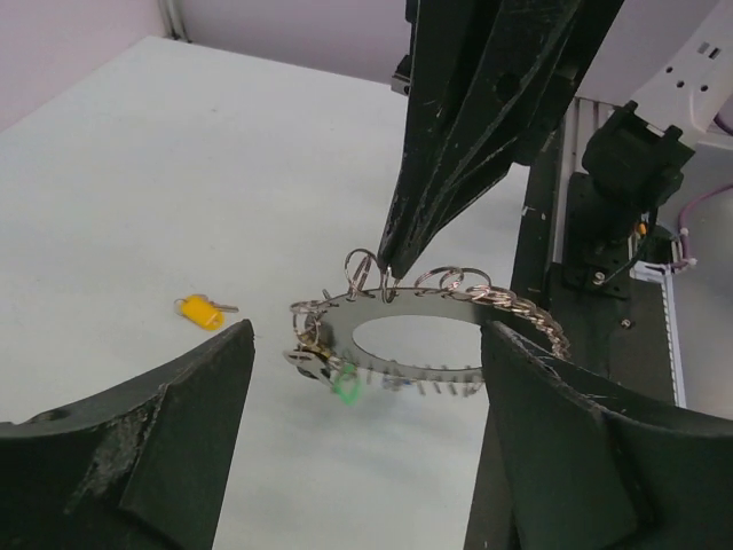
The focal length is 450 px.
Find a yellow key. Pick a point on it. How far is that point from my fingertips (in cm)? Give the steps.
Where the fingertips would meet: at (365, 331), depth ~ 14.9 cm
Yellow key: at (201, 312), depth ~ 43.1 cm
Forward = object depth - fingertip depth = 43.1 - 14.9 = 28.2 cm
Right of the fingertips ~ -16.2 cm
Down from the fingertips ~ 1.5 cm
Total distance = sqrt(forward**2 + right**2 + down**2) = sqrt(28.2**2 + (-16.2)**2 + 1.5**2) = 32.6 cm
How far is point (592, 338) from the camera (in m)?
0.43
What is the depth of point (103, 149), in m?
0.60
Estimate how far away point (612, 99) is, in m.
0.71
